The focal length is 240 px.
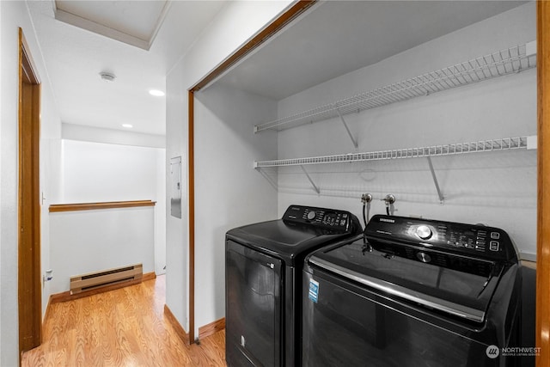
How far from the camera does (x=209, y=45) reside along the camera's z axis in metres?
1.60

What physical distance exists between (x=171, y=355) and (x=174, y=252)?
79 centimetres

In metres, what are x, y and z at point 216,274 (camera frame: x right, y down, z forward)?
(-0.51, 0.80, 2.14)

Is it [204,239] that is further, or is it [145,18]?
[204,239]

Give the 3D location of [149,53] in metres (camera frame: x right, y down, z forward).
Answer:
(-1.01, -1.04, 1.95)

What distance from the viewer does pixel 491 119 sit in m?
1.23

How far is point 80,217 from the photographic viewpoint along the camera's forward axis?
119 inches

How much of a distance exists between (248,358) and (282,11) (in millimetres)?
1869

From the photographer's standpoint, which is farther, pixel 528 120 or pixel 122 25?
pixel 122 25

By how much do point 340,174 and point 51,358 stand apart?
2.64 m

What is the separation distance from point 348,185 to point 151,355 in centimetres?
201

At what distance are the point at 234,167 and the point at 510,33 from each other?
193 cm

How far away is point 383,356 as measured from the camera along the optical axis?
82 cm

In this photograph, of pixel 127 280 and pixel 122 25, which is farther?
pixel 127 280

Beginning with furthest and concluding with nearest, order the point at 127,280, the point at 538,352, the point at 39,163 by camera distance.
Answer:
the point at 127,280 → the point at 39,163 → the point at 538,352

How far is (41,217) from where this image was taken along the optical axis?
210 centimetres

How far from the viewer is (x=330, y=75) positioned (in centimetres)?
191

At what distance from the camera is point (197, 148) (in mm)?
2002

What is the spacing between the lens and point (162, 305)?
269cm

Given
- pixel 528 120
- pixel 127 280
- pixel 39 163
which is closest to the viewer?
pixel 528 120

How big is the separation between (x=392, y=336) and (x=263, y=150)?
1898mm

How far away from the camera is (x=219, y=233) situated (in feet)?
7.04

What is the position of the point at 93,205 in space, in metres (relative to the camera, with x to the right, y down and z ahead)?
(-2.32, 0.29, 3.11)
